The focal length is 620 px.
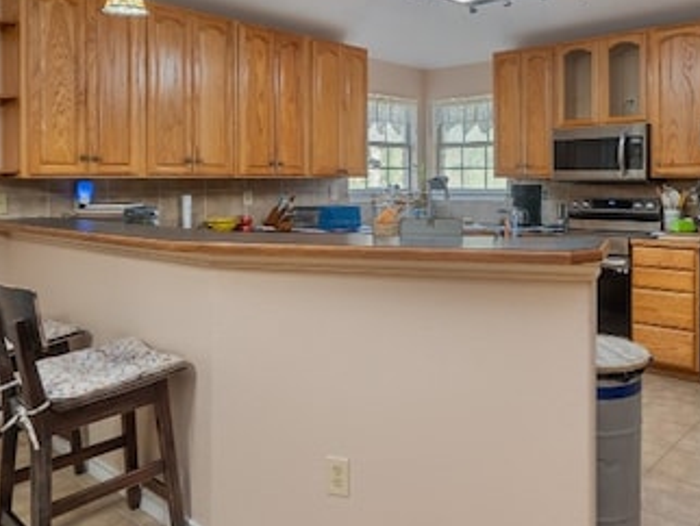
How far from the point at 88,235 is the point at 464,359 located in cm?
164

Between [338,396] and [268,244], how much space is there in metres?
0.53

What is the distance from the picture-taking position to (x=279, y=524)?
2244mm

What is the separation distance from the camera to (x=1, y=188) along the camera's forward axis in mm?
3791

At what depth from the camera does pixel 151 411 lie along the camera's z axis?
2722 millimetres

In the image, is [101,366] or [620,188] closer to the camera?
[101,366]

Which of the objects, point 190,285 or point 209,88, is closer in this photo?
point 190,285

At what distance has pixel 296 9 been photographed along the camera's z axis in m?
4.36

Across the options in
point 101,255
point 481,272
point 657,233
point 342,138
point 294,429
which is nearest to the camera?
point 481,272

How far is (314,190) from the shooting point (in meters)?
5.23

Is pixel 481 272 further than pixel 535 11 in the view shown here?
No

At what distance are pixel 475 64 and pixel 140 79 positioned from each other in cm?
311

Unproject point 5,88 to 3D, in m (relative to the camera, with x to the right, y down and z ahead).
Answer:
(-1.79, -0.97, 3.63)

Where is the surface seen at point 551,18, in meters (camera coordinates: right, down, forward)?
(1.53, -1.87, 4.33)

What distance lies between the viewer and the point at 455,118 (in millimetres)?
5893

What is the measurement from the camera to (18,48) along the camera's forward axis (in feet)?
11.2

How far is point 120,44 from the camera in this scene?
3677 mm

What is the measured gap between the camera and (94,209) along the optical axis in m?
3.95

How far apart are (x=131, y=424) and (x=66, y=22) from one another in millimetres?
2188

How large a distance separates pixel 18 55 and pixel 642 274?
12.4ft

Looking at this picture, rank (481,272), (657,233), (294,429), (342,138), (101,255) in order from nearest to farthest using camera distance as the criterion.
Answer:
1. (481,272)
2. (294,429)
3. (101,255)
4. (657,233)
5. (342,138)

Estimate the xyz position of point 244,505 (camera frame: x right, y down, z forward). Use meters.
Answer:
(-0.32, 0.79, 2.30)

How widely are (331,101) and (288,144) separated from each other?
532 mm
